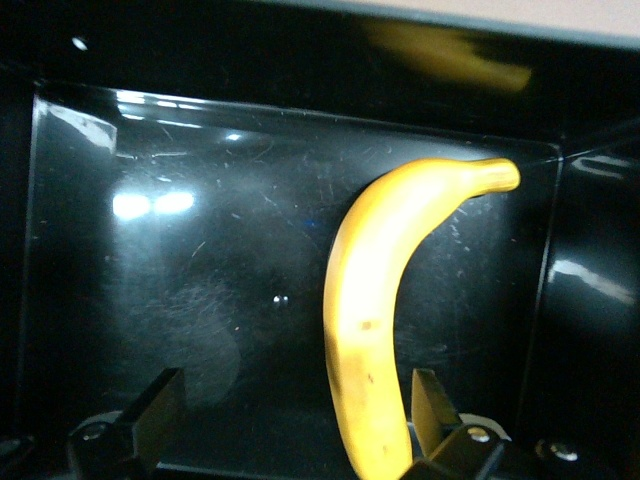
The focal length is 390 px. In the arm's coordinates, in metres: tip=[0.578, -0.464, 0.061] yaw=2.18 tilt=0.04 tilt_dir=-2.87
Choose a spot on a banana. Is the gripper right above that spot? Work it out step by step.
Banana: at (412, 199)
Where the gripper would land: (304, 344)
Gap right in the image ≈ 0.054 m
Gap up in the image ≈ 0.082 m
Image right, in the arm's axes = (cos(yaw), sin(yaw)) = (cos(2.18), sin(2.18)) = (-0.572, 0.820)
Image up, in the arm's axes = (-sin(yaw), cos(yaw)) = (-0.820, -0.572)
Move = gap right · image right + gap up · image up = 0.054 · (-0.572, 0.820) + 0.082 · (-0.820, -0.572) = (-0.098, -0.003) m
Goal = tip + move = (0.578, -0.464) + (-0.098, -0.003) = (0.480, -0.467) m
Length of the move = √((-0.098)² + (-0.003)²) = 0.098 m
Lined up (within 0.02 m)? 0.098 ≥ 0.02, so no
